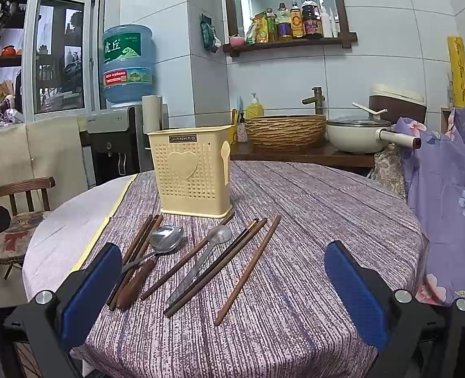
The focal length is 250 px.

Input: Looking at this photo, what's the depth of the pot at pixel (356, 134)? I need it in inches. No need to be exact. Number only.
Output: 33
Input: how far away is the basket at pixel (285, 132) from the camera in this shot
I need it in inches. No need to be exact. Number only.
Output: 38
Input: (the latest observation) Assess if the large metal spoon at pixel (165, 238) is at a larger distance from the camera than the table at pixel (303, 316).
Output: Yes.
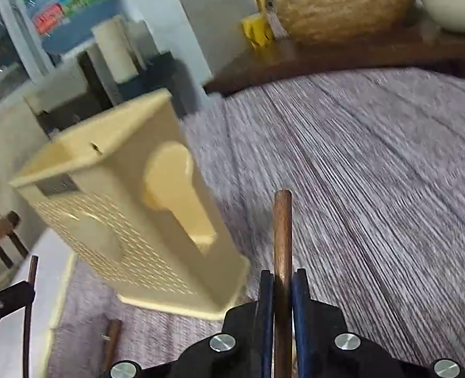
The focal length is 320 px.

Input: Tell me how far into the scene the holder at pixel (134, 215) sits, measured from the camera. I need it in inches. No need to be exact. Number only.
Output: 7
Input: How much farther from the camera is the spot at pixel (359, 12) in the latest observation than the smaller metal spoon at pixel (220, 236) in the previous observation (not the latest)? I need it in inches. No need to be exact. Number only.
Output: 9
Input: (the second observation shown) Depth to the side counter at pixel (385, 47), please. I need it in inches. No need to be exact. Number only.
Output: 22
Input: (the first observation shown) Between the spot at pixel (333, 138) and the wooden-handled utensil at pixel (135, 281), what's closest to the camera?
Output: wooden-handled utensil at pixel (135, 281)
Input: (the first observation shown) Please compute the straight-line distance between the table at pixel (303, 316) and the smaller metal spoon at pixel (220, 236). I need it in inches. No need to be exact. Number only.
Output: 7
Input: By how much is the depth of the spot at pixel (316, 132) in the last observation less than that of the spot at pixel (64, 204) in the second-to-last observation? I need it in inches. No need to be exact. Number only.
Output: 5
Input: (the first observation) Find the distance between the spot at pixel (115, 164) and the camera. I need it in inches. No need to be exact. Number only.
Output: 44
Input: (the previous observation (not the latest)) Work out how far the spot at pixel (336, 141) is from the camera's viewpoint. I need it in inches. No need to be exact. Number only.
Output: 36
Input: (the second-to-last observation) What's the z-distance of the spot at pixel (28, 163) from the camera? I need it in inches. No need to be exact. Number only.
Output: 32
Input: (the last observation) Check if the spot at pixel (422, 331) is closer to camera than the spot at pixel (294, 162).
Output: Yes.
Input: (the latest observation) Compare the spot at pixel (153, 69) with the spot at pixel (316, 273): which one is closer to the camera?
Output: spot at pixel (316, 273)
